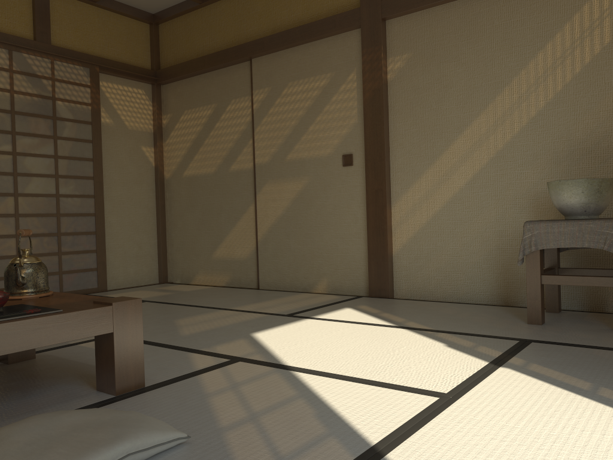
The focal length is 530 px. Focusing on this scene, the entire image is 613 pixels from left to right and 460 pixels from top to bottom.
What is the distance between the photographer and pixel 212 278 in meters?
5.60

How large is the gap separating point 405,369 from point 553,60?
2479 mm

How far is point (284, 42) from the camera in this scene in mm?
4797

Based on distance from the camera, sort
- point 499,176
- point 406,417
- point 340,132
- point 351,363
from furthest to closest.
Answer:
point 340,132 > point 499,176 > point 351,363 > point 406,417

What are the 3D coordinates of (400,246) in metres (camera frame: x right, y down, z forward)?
(0.75, 0.13, 4.24)

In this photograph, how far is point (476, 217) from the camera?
3867mm

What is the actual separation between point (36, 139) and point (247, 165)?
192 centimetres

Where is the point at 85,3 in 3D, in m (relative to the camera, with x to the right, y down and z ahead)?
(-2.22, -2.26, 5.32)

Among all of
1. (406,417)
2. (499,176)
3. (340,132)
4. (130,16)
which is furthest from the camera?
(130,16)

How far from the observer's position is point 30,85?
4.77m

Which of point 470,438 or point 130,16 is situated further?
point 130,16

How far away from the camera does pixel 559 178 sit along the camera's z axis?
353 cm

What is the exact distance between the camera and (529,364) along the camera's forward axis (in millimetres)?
2228

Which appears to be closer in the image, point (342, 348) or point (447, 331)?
point (342, 348)

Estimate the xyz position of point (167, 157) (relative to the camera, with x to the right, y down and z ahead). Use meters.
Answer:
(-1.57, -0.81, 5.98)

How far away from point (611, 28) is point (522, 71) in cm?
56

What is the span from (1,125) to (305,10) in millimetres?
2827

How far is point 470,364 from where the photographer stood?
226cm

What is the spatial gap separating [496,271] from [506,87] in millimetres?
1295

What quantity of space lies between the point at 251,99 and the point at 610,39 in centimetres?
304

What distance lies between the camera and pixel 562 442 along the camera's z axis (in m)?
1.46

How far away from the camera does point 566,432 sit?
1521 mm
